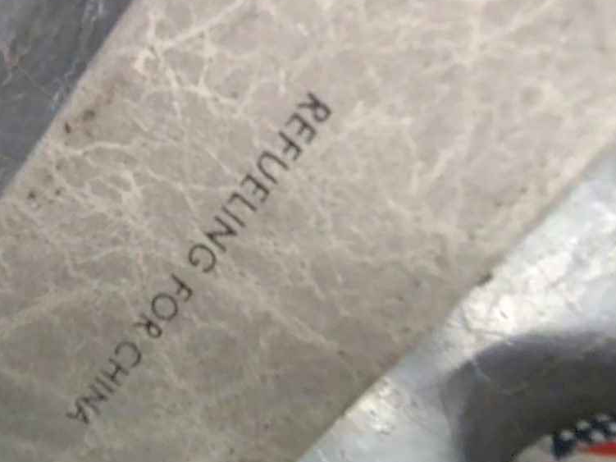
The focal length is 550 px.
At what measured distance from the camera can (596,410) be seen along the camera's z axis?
0.445 ft

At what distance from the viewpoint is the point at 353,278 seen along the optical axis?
89 mm

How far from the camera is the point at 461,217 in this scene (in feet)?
0.284

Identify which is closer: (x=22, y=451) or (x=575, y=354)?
(x=22, y=451)

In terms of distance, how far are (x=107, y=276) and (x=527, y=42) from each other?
0.070m

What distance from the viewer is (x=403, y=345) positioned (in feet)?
0.304

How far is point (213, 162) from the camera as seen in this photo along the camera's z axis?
0.083 m

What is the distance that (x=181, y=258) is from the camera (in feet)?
0.288

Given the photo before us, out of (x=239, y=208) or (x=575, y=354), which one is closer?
(x=239, y=208)

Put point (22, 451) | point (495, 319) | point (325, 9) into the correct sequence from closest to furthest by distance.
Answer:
point (325, 9) < point (22, 451) < point (495, 319)

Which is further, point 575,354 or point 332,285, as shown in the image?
point 575,354

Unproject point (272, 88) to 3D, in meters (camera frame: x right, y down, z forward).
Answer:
(-0.006, -0.020, 0.080)

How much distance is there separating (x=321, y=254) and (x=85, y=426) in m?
0.052

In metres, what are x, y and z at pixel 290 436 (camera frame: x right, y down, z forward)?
(-0.004, 0.032, 0.098)

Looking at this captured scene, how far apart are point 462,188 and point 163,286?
4.8cm

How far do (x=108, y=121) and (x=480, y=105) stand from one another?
54mm

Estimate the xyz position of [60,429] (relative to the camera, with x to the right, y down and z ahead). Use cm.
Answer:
(-4.6, 3.4, 9.8)

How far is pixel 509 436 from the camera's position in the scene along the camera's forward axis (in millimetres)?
137

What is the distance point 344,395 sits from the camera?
0.095 metres

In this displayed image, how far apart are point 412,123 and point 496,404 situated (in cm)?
7.6

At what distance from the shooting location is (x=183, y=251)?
8.7 centimetres

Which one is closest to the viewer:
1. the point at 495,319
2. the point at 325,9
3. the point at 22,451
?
the point at 325,9

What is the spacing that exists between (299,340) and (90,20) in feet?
0.241
